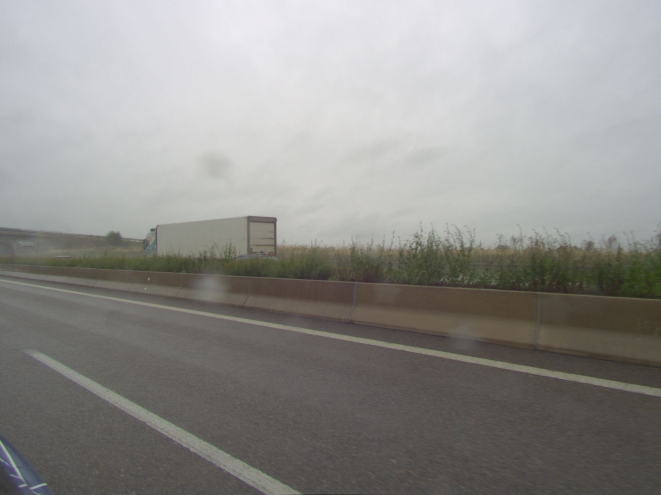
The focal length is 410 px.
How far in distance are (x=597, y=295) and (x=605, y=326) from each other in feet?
3.25

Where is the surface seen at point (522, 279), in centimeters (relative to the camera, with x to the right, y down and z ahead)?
(344, 55, 737)

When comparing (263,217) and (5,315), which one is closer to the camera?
(5,315)

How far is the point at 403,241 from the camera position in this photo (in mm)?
8773

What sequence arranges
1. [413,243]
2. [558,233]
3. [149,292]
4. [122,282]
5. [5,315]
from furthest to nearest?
[122,282] → [149,292] → [5,315] → [413,243] → [558,233]

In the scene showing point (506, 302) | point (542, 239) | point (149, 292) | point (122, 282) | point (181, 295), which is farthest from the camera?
point (122, 282)

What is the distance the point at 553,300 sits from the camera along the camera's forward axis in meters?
6.06

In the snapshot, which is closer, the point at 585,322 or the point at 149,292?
the point at 585,322

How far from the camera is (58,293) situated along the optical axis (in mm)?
16386

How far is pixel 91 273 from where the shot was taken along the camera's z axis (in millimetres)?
18171

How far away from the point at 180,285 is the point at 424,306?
8607 millimetres

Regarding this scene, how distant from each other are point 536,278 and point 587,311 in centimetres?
150

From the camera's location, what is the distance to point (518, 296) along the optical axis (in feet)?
20.8

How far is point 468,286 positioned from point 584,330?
237 cm

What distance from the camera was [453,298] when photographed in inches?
277

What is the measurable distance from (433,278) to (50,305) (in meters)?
11.2

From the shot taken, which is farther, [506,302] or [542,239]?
[542,239]

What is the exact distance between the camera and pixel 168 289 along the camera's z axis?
13.4 m

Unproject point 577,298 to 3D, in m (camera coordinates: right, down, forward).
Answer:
(3.53, 0.70, 5.88)

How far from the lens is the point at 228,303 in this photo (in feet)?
36.1

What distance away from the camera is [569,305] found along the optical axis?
587 centimetres

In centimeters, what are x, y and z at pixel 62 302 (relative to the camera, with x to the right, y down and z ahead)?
(-845, 169, 1302)

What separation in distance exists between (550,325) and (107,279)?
53.9 ft
